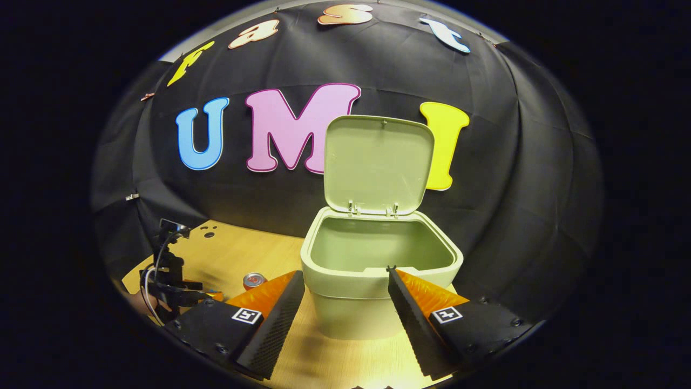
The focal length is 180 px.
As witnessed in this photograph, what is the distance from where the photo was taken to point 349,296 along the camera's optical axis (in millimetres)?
168

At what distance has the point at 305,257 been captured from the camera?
0.177 meters

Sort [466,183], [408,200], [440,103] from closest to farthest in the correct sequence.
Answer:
[408,200] → [440,103] → [466,183]

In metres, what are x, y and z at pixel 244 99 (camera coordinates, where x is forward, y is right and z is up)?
(0.393, -0.327, 0.371)

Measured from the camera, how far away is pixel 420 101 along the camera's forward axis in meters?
0.371

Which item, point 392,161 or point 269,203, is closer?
point 392,161

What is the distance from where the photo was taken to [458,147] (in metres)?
0.417

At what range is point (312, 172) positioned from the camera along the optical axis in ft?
1.665

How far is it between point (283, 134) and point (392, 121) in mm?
335

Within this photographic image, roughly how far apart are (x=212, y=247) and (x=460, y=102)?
107.9 centimetres

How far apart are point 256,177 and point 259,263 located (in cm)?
34.1

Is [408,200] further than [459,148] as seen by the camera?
No

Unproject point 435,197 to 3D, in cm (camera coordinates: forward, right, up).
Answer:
(51.1, 29.5, 1.1)

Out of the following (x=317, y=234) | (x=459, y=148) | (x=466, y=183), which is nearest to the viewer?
(x=317, y=234)

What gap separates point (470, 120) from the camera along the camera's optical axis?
36.6 cm

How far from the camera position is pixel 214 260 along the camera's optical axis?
0.469m

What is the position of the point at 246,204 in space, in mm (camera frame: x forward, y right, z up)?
(615, -401, -19)

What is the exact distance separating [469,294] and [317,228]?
31.15 inches

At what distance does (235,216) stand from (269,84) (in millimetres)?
640

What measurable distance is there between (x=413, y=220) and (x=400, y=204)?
4.6cm

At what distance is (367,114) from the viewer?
411 millimetres

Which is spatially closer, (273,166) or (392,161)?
(392,161)

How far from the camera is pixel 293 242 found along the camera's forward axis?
0.677 meters
